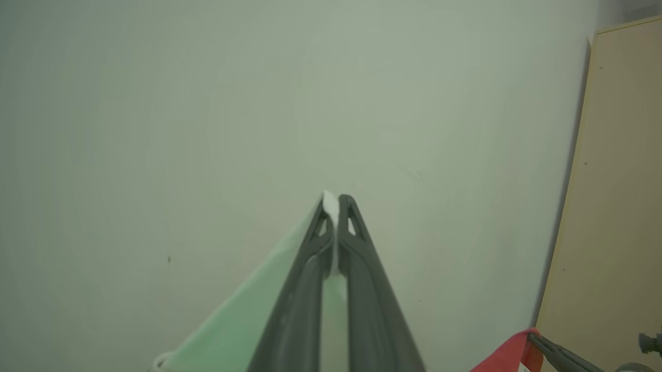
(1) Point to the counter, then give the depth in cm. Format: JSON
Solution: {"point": null, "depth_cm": null}
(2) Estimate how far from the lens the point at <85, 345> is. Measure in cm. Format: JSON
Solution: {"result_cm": 30}
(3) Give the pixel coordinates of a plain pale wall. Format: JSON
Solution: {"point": [207, 104]}
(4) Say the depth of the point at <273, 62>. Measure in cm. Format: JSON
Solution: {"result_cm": 37}
